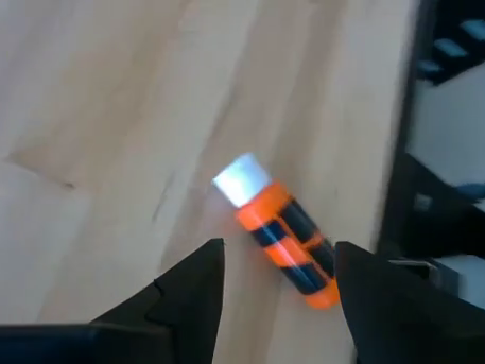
the white cap lateral side relative to the gripper: Left
approach-axis distance from the jaw tips to the white cap: 8.5 cm
